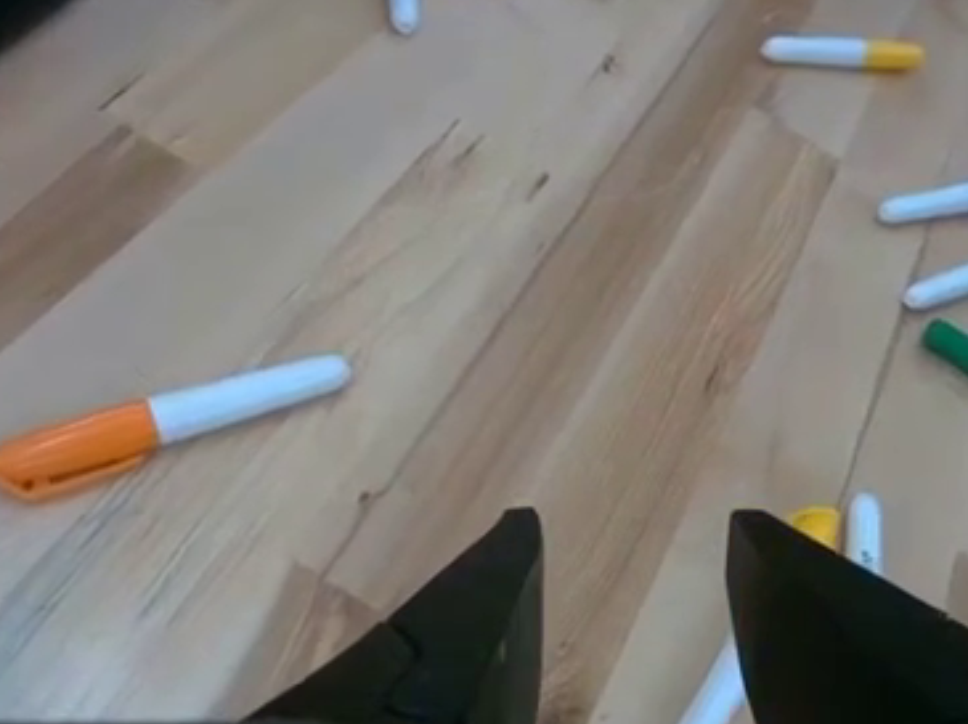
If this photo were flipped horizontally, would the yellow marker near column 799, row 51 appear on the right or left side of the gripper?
Left
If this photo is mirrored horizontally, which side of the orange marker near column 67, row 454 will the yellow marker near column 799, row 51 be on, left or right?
Left
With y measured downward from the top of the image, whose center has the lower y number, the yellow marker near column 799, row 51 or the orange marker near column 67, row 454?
The yellow marker
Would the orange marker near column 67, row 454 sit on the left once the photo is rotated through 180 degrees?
No
